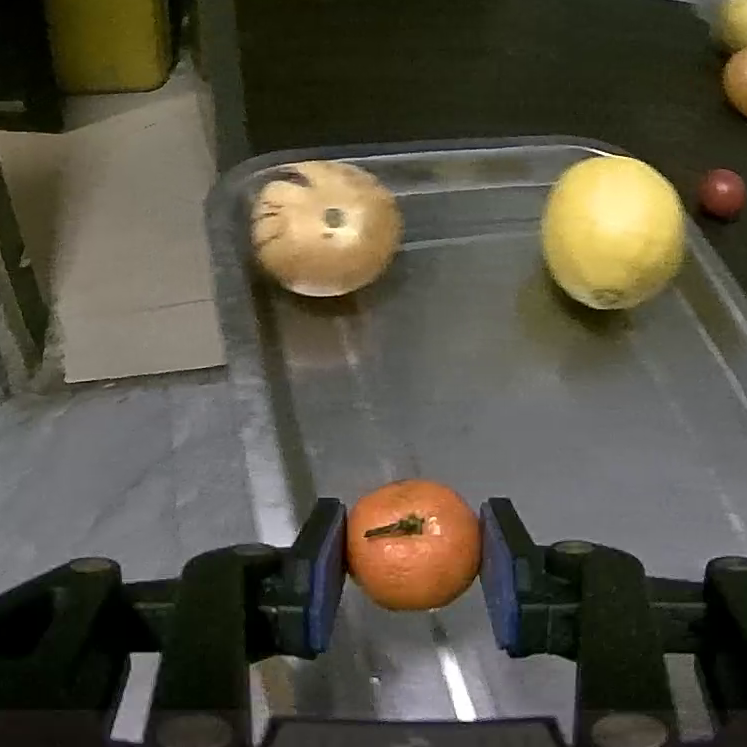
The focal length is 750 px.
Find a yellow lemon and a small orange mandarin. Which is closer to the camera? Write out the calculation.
Yellow lemon: at (612, 232), depth ≈ 25.4 cm
Small orange mandarin: at (412, 544), depth ≈ 13.9 cm
Compare the depths: 13.9 < 25.4
Closer to the camera: small orange mandarin
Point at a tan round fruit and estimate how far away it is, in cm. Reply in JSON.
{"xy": [324, 229], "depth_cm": 25.0}
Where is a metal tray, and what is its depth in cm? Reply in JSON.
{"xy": [727, 287], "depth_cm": 28.9}
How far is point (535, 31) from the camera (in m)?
0.451
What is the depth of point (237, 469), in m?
1.056
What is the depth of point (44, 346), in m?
1.136
